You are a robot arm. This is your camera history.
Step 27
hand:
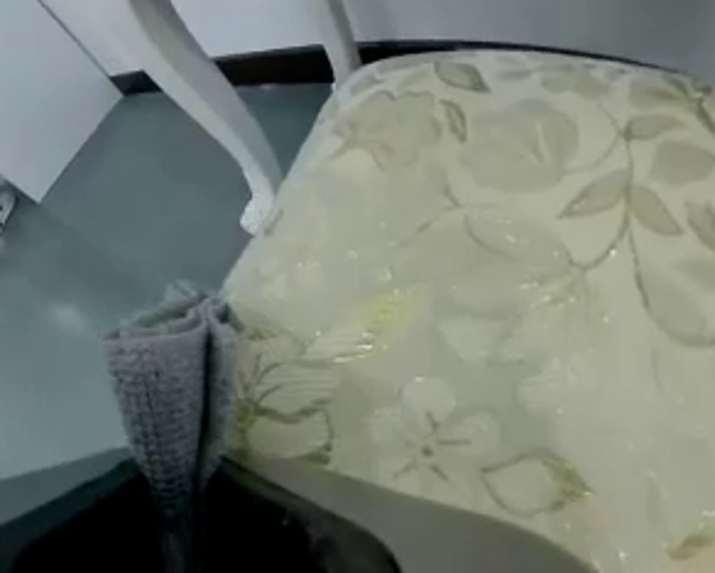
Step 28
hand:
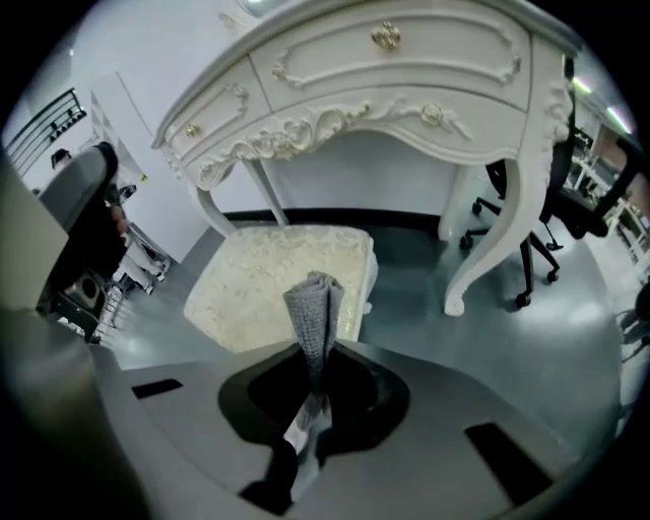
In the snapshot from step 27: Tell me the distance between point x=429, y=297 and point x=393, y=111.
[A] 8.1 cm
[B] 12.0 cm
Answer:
[A]
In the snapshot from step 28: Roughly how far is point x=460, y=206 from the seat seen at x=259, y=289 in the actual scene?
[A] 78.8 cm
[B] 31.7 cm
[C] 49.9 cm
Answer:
[A]
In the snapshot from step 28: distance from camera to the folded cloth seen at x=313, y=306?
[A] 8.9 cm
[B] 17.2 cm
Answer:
[A]
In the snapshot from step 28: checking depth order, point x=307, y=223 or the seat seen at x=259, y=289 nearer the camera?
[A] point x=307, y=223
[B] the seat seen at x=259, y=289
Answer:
[B]
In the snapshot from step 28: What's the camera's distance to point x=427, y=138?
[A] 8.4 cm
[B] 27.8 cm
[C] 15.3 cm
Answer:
[C]
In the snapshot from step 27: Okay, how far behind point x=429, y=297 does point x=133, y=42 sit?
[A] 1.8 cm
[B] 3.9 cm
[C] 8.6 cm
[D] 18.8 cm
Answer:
[D]
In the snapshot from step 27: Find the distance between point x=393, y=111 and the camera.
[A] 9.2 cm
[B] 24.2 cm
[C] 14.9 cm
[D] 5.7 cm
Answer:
[C]
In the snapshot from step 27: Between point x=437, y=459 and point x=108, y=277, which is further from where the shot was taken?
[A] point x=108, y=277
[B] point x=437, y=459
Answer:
[A]
